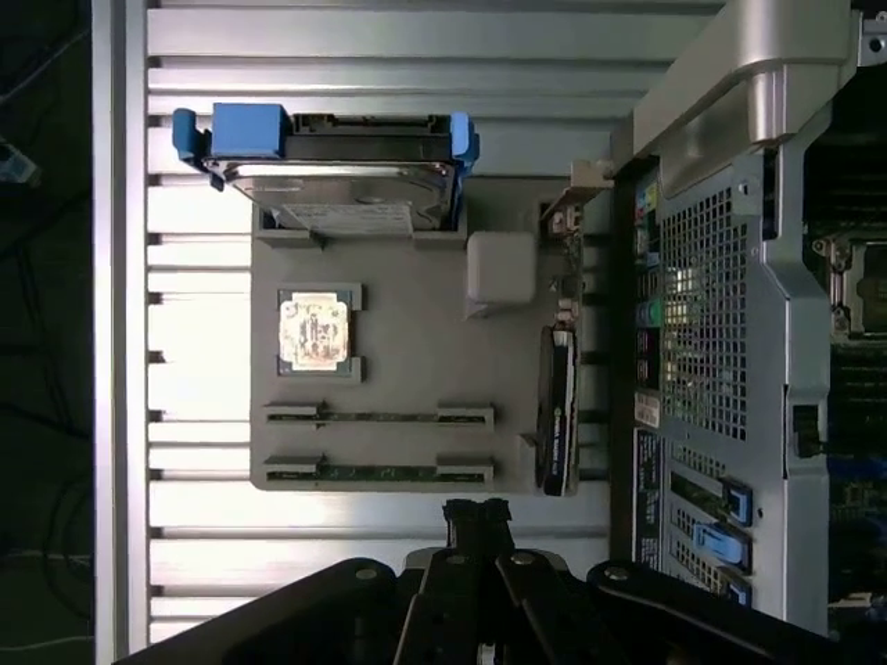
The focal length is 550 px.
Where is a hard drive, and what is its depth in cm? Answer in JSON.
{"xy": [330, 176], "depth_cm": 21.7}
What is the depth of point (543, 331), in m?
0.317
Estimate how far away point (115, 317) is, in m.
0.368
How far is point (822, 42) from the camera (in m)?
0.198
